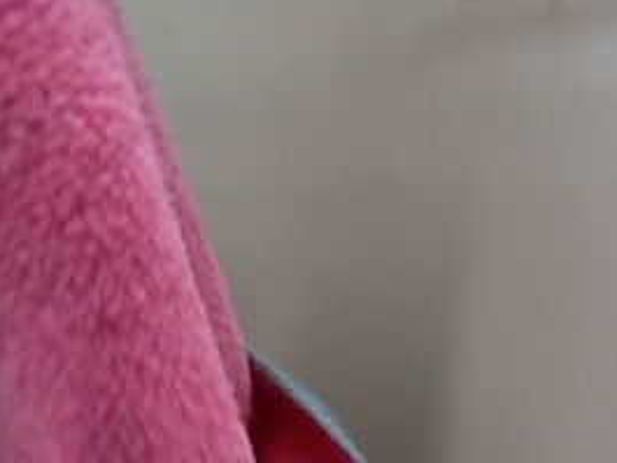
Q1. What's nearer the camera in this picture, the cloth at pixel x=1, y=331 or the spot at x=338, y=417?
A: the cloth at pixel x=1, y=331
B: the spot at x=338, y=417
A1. A

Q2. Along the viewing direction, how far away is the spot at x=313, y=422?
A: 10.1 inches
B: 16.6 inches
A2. A

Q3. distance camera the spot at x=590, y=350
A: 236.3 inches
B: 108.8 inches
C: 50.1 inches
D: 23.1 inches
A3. D

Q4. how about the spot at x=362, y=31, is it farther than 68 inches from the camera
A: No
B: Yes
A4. A

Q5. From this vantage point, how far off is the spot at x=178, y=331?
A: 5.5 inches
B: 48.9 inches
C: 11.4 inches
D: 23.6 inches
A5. A

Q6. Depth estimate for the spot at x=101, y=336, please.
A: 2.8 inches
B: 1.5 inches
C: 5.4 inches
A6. C

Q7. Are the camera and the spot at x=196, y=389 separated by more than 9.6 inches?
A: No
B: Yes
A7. A

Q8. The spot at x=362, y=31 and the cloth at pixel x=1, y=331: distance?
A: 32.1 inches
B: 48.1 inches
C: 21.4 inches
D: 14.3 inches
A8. A

